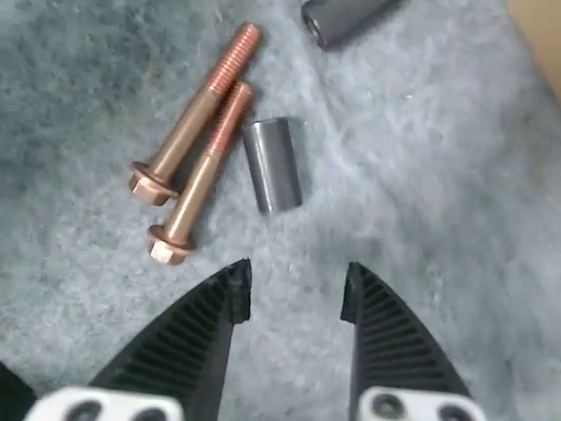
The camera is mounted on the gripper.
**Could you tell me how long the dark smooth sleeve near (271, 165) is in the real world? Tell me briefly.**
It's 3.5 cm long.

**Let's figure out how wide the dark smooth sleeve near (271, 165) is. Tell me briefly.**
Looks like 1.8 cm.

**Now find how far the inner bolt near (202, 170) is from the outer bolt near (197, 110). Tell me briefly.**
The distance is about 2.3 cm.

